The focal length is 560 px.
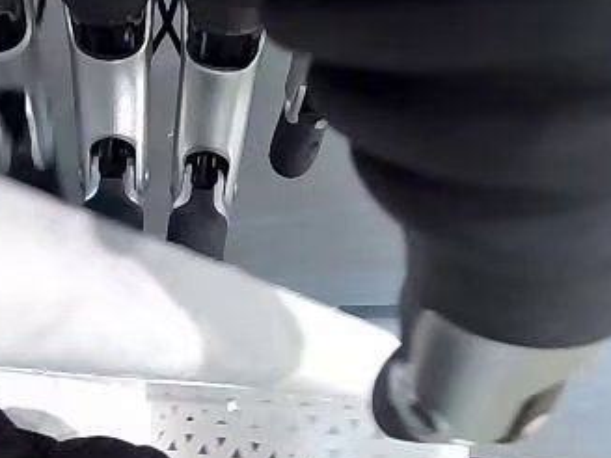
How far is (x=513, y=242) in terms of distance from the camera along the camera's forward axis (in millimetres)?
68

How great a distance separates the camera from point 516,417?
4.13 inches

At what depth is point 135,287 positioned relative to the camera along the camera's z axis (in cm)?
9.6

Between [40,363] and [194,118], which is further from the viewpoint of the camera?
[194,118]

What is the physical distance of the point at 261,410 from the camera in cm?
25.9

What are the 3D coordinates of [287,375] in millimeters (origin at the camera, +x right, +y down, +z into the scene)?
(-5, 39, 149)

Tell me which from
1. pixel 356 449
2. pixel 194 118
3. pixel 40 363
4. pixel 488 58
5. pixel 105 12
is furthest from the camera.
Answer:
pixel 356 449

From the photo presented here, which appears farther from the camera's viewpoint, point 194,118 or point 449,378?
point 194,118

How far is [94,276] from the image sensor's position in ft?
0.287

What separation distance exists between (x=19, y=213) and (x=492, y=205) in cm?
6.2

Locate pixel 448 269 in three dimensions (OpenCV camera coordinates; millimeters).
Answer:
(18, 5, 77)

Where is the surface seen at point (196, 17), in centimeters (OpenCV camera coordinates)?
(-2.5, -4.7, 12.4)

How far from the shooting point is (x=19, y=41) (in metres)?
0.121

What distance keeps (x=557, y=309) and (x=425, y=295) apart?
0.057 ft

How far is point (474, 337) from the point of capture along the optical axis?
8.8cm

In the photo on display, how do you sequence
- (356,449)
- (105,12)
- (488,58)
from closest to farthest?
1. (488,58)
2. (105,12)
3. (356,449)

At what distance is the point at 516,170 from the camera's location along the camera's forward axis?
6.0cm

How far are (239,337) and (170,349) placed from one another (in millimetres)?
21

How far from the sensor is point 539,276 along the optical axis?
0.072m

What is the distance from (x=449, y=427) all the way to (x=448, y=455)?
0.132 m

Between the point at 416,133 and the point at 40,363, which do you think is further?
the point at 40,363

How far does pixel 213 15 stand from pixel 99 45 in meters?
0.027
